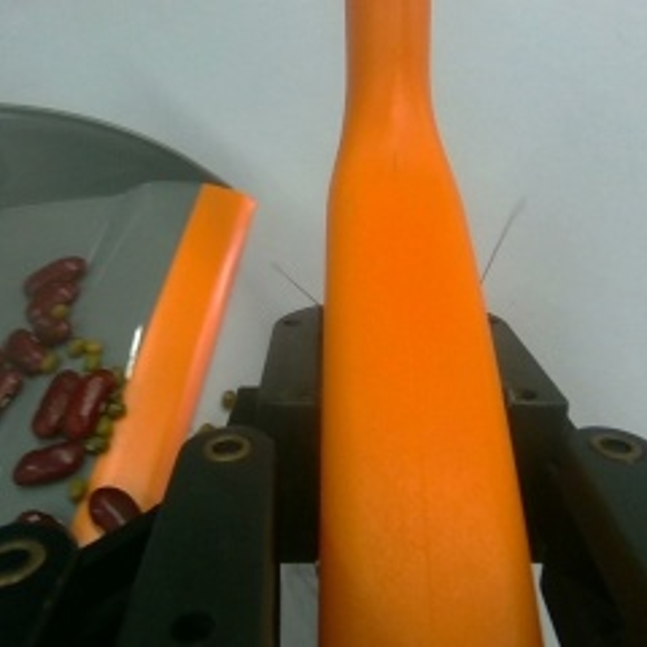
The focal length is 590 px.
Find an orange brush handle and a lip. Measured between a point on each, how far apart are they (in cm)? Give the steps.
Orange brush handle: pixel (397, 335), depth ≈ 8.0 cm
Lip: pixel (173, 354), depth ≈ 15.3 cm
Difference across the image ≈ 5.1 cm
Depth difference = 15.3 - 8.0 = 7.3 cm
Straight-line distance = sqrt(difference across the image^2 + depth difference^2) = sqrt(5.1^2 + 7.3^2) = 8.9 cm
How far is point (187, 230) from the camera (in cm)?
17.6
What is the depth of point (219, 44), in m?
0.240
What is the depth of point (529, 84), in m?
0.225
